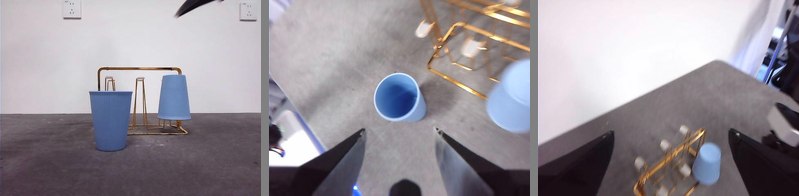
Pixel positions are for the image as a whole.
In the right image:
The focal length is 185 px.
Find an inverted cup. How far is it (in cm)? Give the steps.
Location: (706, 164)
Endpoints: (694, 160), (720, 167)
Size in the image = √((720 - 694)² + (167 - 160)²) = 27 px
Physical size ≈ 7.3 cm
Distance = focal length × physical size / size in the image = 185 × 7.3 / 27 = 50.0 cm
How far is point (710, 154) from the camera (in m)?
0.505
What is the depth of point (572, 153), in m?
0.095
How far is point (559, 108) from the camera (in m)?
0.661
